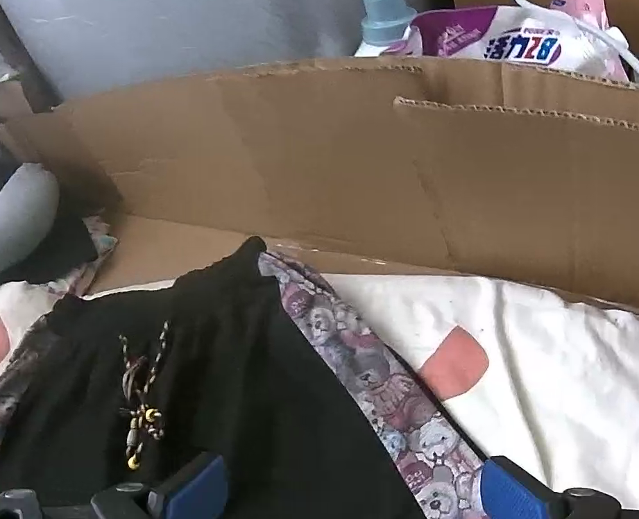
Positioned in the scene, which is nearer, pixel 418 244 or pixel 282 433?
pixel 282 433

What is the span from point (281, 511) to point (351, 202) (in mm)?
292

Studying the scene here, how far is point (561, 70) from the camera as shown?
318 millimetres

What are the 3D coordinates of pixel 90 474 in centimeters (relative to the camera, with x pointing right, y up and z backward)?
(-23.1, -20.2, -44.0)

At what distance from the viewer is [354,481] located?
0.372 metres

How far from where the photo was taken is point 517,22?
351mm

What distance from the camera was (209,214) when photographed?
675 millimetres

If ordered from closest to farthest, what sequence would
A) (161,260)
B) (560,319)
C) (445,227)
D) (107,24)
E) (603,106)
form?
(603,106) → (560,319) → (445,227) → (107,24) → (161,260)

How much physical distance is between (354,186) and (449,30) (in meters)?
0.172

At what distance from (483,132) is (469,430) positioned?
225 millimetres

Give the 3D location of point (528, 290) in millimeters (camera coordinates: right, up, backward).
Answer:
(185, -24, -432)

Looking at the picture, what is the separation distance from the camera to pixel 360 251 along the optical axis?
55.9 centimetres

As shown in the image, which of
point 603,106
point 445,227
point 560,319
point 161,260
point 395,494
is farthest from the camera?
point 161,260

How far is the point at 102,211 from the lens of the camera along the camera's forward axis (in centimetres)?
80.8

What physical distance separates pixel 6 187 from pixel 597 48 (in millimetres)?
762

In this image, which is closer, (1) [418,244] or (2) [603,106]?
(2) [603,106]

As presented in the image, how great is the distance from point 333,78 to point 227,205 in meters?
0.278

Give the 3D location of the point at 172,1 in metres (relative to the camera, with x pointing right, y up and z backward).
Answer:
(-0.153, 0.268, -0.467)

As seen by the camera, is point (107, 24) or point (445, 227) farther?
point (107, 24)

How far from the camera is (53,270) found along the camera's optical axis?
67.7 centimetres

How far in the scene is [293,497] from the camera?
375 mm

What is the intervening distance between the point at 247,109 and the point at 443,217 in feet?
0.693

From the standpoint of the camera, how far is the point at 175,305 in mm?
534
